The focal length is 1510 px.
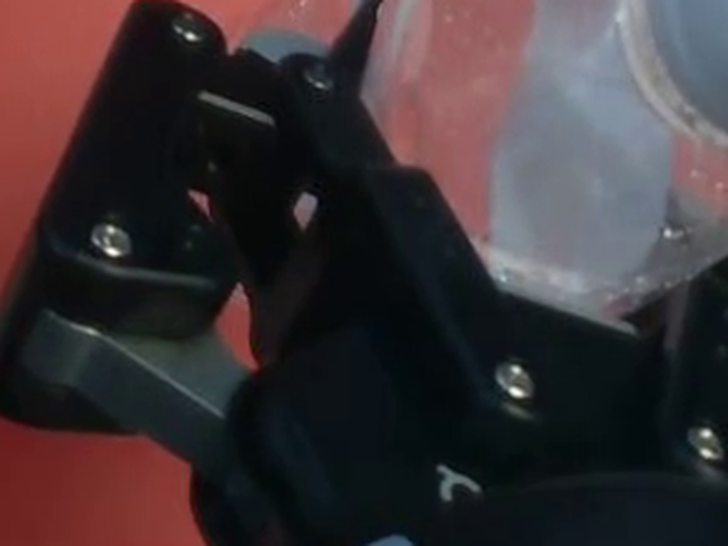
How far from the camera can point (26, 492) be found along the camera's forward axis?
0.36 m

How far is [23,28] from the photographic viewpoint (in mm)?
370

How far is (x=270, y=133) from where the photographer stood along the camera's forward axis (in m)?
0.18

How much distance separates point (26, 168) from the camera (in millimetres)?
368

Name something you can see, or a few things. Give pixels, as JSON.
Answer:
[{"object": "bottle", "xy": [547, 38]}]

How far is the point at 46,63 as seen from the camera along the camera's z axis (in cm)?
37.2

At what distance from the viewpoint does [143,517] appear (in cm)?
37.3
